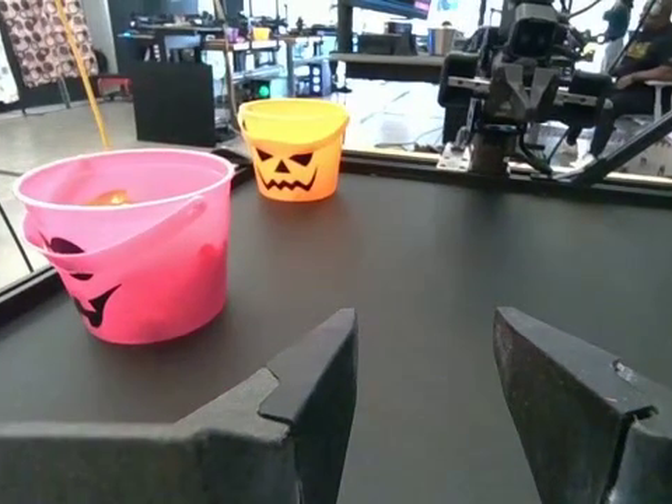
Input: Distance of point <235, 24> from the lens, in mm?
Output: 4225
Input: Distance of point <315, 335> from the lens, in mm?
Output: 89
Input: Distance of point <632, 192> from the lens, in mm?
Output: 643
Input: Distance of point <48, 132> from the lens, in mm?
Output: 4290
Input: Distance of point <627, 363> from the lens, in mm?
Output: 328
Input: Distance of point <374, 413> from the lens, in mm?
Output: 294
